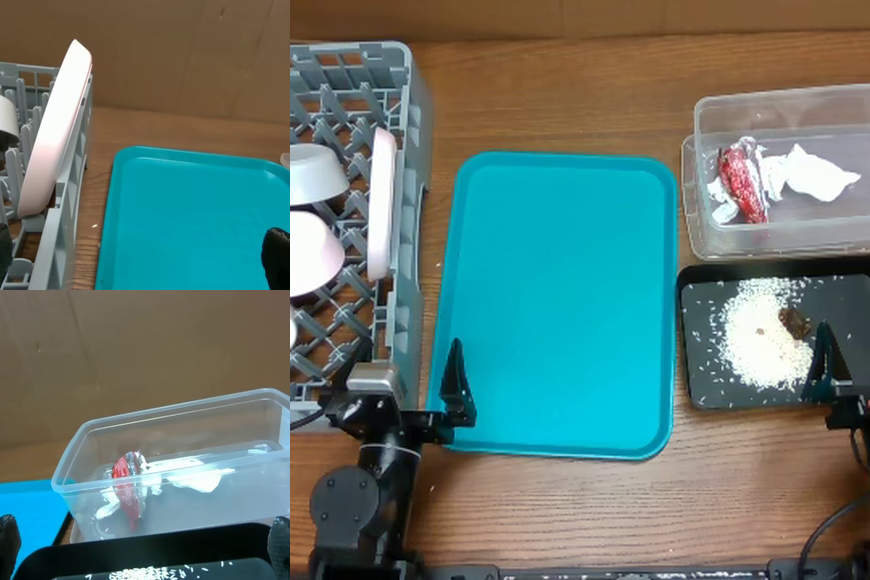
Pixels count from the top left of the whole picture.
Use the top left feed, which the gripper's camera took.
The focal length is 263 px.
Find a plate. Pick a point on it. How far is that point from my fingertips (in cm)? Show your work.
Where the fingertips would meet: pixel (135, 238), depth ≈ 9.5 cm
Plate: pixel (54, 128), depth ≈ 19.3 cm
Ahead = object depth − fingertip depth = 19.3 − 9.5 = 9.8 cm
Right of the fingertips ≈ -6.1 cm
Down from the fingertips ≈ -4.7 cm
Distance = √(ahead² + right² + down²) = √(9.8² + (-6.1)² + (-4.7)²) = 12.5 cm
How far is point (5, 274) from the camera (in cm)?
9.2
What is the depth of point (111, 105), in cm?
61.1
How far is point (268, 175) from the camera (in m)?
0.446
